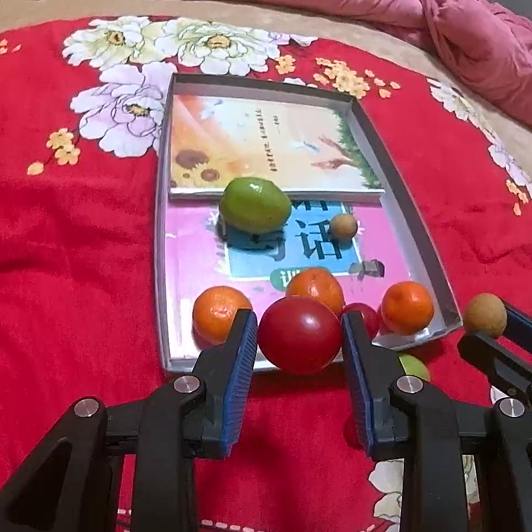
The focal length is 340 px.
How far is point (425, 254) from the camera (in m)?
0.293
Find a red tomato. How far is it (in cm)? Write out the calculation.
Location: (298, 333)
Opposite edges: (266, 310), (332, 359)
Apparent size = √((332 − 266)² + (359 − 310)²) = 82 px
True size ≈ 2.9 cm
Distance = focal length × true size ÷ apparent size = 340 × 2.9 ÷ 82 = 12.0 cm
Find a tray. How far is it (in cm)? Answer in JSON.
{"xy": [191, 256], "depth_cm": 24.2}
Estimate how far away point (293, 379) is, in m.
0.217
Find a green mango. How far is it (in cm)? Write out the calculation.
Location: (252, 204)
Opposite edges: (224, 192), (287, 218)
Apparent size = √((287 − 224)² + (218 − 192)²) = 68 px
True size ≈ 5.1 cm
Distance = focal length × true size ÷ apparent size = 340 × 5.1 ÷ 68 = 25.5 cm
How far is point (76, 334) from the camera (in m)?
0.182
